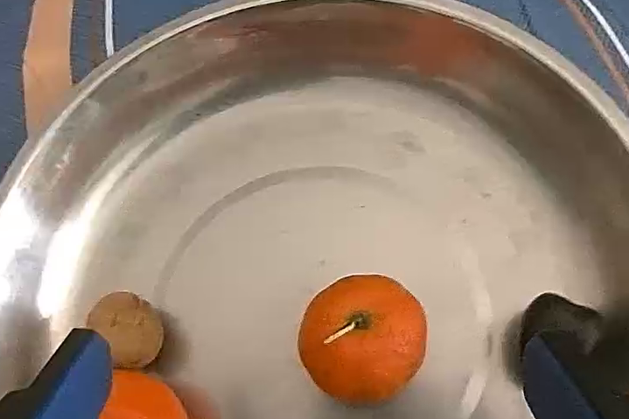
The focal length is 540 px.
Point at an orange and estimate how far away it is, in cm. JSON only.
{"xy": [361, 341], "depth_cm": 13.3}
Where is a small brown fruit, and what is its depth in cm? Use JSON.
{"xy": [133, 329], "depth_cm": 15.1}
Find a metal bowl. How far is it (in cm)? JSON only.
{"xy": [279, 143], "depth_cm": 19.2}
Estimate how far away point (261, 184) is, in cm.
18.8
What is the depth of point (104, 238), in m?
0.18
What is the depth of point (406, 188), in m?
0.18
